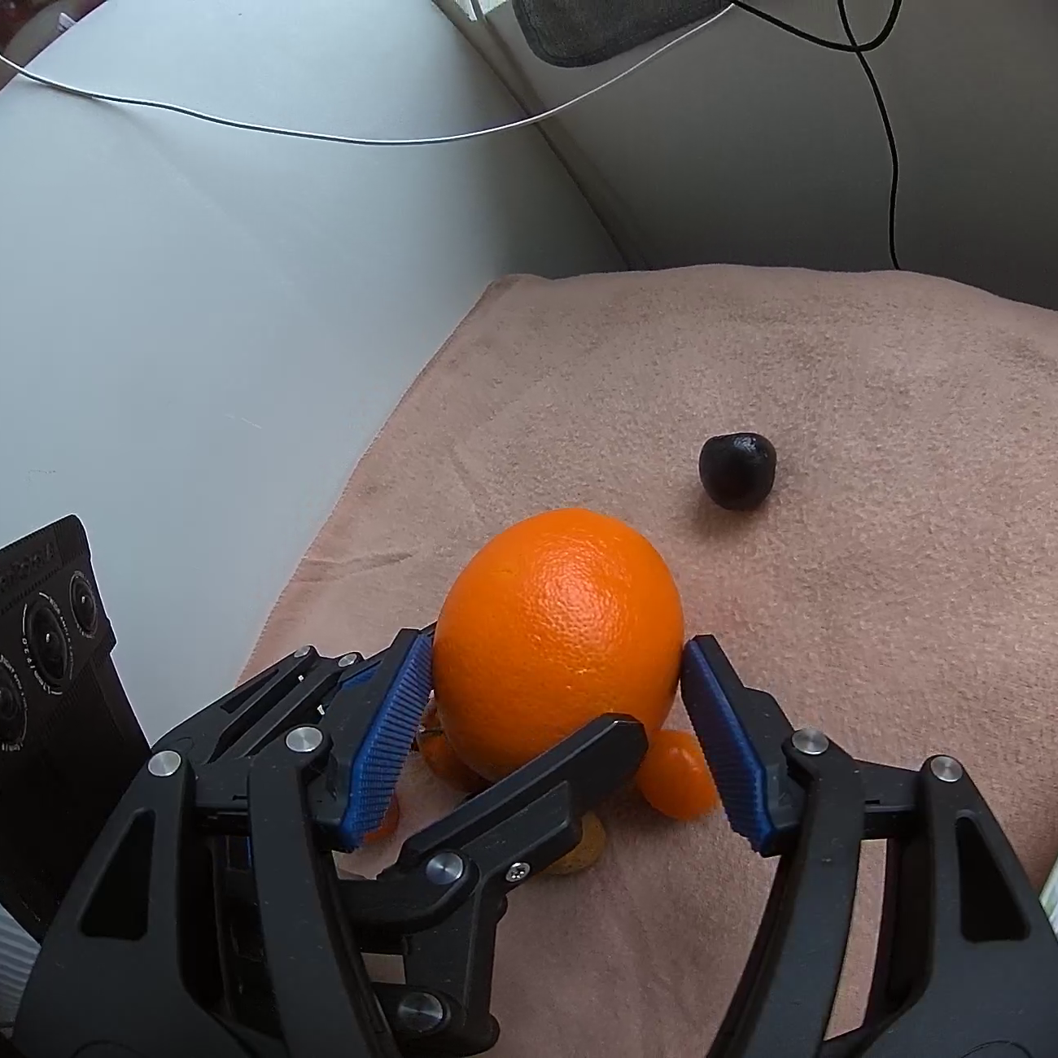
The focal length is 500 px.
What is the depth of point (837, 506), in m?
0.145
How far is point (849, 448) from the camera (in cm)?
15.0
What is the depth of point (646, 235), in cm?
39.6
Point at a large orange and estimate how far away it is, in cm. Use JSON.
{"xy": [558, 630], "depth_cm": 10.7}
